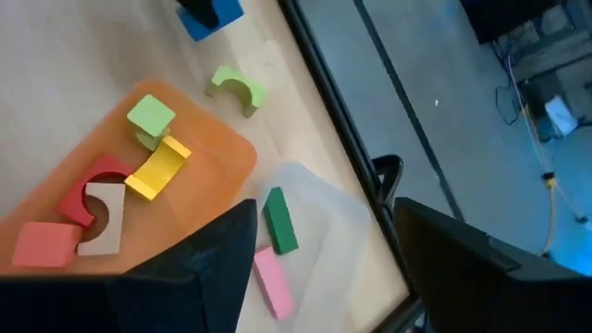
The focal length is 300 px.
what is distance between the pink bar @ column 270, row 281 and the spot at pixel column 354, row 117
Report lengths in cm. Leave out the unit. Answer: 143.9
